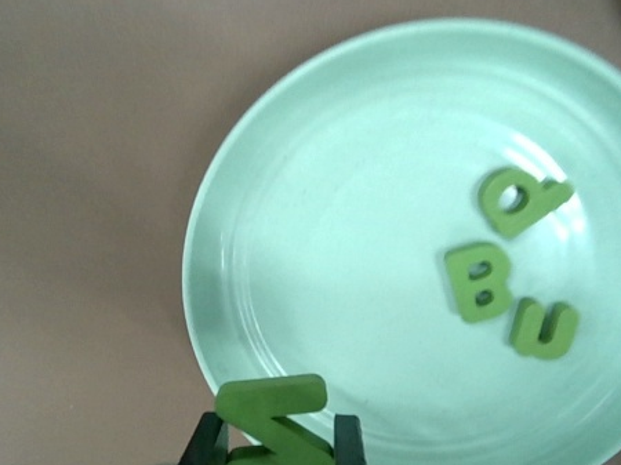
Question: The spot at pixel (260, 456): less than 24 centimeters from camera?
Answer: yes

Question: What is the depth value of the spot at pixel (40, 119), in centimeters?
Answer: 22.7 centimeters

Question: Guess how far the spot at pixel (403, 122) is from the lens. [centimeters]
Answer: 20.7 centimeters

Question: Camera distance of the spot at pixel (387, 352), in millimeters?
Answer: 231 millimeters

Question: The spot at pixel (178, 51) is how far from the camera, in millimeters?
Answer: 216 millimeters

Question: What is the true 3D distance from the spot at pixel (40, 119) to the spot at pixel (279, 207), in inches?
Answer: 4.3 inches

